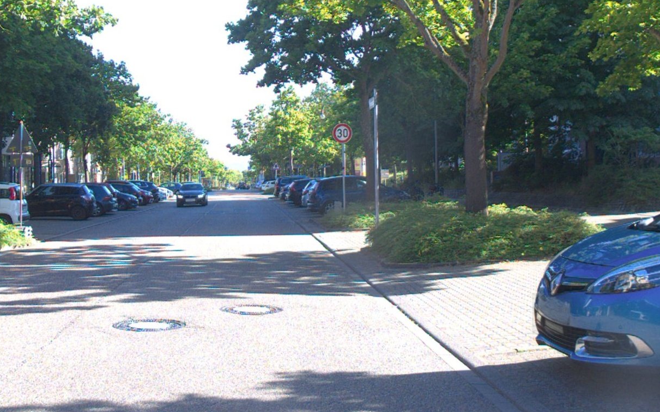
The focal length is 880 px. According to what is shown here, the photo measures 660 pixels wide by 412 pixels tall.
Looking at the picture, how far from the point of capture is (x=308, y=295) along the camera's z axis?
1209 cm

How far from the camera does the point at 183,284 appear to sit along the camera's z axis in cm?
1326

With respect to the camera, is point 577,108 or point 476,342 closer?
point 476,342

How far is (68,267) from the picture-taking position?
16045mm

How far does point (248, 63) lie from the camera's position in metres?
28.5

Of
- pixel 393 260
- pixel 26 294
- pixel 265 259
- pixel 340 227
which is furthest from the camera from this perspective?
pixel 340 227

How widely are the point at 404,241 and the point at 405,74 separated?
1740cm

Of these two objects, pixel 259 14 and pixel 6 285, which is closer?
pixel 6 285

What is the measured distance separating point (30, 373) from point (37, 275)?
801 cm

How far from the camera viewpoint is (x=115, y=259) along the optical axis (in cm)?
1778

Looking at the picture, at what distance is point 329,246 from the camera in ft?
69.7

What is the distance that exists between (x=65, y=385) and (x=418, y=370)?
2887 millimetres

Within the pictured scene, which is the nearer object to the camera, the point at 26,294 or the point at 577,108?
the point at 26,294

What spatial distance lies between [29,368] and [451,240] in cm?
951

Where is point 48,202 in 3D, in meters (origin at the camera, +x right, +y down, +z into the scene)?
(-11.67, -0.15, 35.76)

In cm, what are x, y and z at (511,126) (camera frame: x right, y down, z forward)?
(833, -351, 4125)

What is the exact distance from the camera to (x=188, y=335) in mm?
9017

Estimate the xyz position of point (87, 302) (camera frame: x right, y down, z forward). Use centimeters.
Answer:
(-312, 118, 1118)

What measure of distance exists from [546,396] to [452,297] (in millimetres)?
5077

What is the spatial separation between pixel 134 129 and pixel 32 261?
169 ft

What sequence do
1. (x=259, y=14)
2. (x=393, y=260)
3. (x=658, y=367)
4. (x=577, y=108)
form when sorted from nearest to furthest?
1. (x=658, y=367)
2. (x=393, y=260)
3. (x=259, y=14)
4. (x=577, y=108)

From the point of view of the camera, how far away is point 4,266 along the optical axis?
16.3 metres

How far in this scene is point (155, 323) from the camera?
31.7 feet
